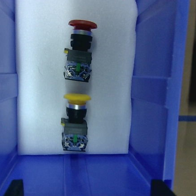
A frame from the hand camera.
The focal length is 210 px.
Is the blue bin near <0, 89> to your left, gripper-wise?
Yes.
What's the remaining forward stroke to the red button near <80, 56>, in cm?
Approx. 12.3 cm.
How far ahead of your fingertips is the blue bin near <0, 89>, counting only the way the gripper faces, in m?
Approx. 0.079 m.
